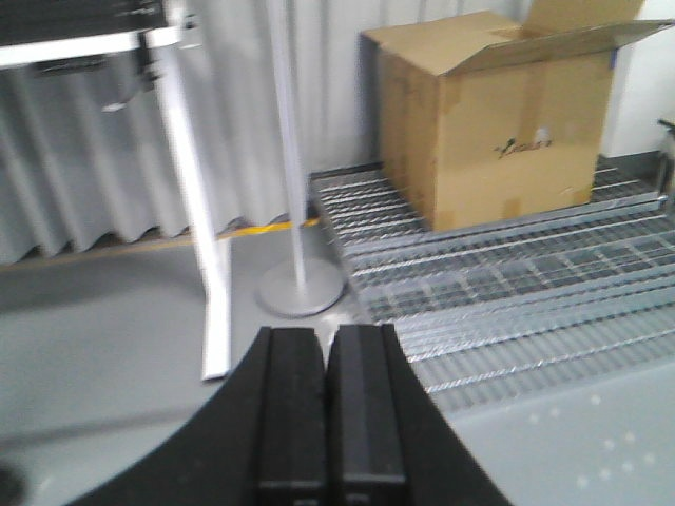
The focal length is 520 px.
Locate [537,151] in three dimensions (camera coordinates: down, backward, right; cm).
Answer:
(-21.0, -141.7, 57.6)

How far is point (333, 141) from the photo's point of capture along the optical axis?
6.707 ft

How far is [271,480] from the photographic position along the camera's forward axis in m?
0.082

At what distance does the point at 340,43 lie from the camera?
183.0 cm

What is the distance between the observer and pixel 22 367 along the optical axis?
1.438 m

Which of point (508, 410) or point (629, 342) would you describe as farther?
point (629, 342)

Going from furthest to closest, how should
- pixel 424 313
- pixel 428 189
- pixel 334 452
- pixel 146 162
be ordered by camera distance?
pixel 146 162, pixel 428 189, pixel 424 313, pixel 334 452

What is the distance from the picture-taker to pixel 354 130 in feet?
6.616

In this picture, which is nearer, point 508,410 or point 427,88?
point 508,410

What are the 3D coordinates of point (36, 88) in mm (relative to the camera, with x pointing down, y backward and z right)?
(-435, -1623, -889)

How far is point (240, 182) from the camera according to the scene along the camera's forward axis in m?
1.927

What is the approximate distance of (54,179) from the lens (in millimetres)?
1750

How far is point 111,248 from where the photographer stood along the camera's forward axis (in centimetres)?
190.4

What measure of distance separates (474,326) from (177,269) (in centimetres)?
100.4

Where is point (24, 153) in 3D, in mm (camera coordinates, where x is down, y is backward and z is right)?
(-247, -1716, -979)

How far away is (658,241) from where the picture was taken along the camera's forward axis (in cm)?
148.7

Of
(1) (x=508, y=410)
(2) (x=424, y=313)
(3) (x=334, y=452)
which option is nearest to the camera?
(3) (x=334, y=452)

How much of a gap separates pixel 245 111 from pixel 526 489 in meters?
1.365

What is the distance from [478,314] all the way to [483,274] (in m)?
0.129

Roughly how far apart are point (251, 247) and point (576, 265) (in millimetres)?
1062

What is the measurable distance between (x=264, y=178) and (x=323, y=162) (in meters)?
0.285

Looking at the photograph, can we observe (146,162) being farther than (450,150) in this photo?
Yes

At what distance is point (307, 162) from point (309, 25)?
49.9 centimetres
